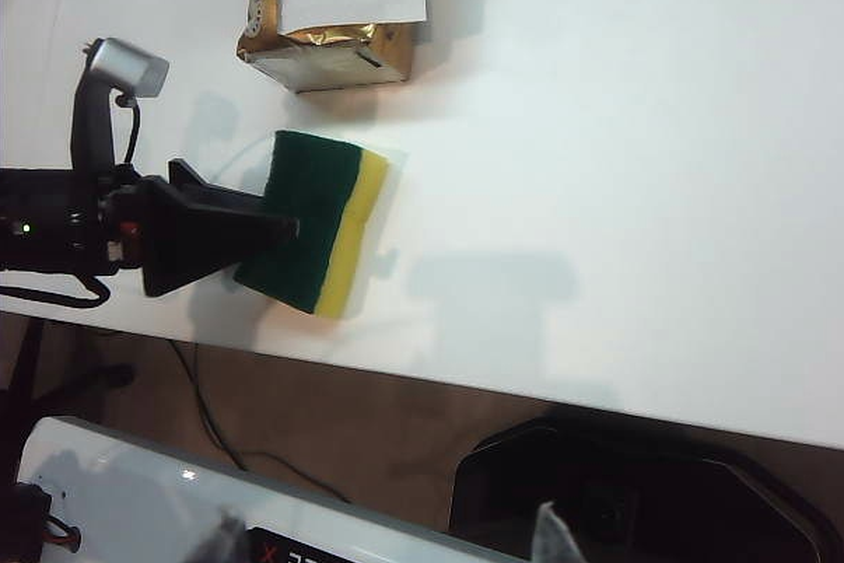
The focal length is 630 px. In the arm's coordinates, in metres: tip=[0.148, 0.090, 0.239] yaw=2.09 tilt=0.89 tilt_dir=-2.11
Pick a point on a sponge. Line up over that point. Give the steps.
Sponge: pixel (319, 224)
Going straight down, the gripper lands at: (698, 445)
Gap right in the picture ~ -0.197 m
Gap up in the picture ~ 0.116 m
Picture right, in the arm's axes = (cos(yaw), sin(yaw)) = (cos(2.09), sin(2.09)) = (-0.496, 0.868)
Picture up, in the arm's axes = (-sin(yaw), cos(yaw)) = (-0.868, -0.496)
Move = gap right * picture right + gap up * picture up = -0.197 * (-0.496, 0.868) + 0.116 * (-0.868, -0.496) = (-0.003, -0.229) m
Target = tip + move = (0.148, 0.090) + (-0.003, -0.229) = (0.145, -0.139) m
Length of the move = sqrt((-0.003)**2 + (-0.229)**2) = 0.229 m
Lined up already (within 0.02 m)? 0.229 >= 0.02, so no
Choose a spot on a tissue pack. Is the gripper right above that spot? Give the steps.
Tissue pack: pixel (333, 9)
Going straight down, the gripper lands at: (698, 445)
Gap right in the picture ~ -0.165 m
Gap up in the picture ~ 0.227 m
Picture right, in the arm's axes = (cos(yaw), sin(yaw)) = (cos(2.09), sin(2.09)) = (-0.496, 0.868)
Picture up, in the arm's axes = (-sin(yaw), cos(yaw)) = (-0.868, -0.496)
Move = gap right * picture right + gap up * picture up = -0.165 * (-0.496, 0.868) + 0.227 * (-0.868, -0.496) = (-0.115, -0.256) m
Target = tip + move = (0.148, 0.090) + (-0.115, -0.256) = (0.033, -0.166) m
Length of the move = sqrt((-0.115)**2 + (-0.256)**2) = 0.281 m
Lined up (within 0.02 m)? 0.281 >= 0.02, so no
